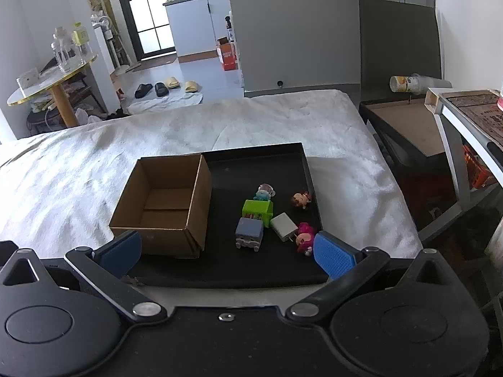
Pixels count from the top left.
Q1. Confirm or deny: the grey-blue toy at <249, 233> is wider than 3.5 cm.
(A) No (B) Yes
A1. (B)

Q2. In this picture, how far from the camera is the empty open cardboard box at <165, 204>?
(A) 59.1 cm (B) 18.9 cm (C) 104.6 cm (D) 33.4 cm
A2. (A)

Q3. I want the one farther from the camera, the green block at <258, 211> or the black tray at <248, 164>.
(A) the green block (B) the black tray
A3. (B)

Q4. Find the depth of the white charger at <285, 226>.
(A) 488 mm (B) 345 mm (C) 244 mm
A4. (A)

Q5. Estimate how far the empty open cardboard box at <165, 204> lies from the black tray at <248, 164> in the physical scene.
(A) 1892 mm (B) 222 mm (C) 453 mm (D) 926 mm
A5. (B)

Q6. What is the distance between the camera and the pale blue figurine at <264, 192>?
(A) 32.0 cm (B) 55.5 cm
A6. (B)

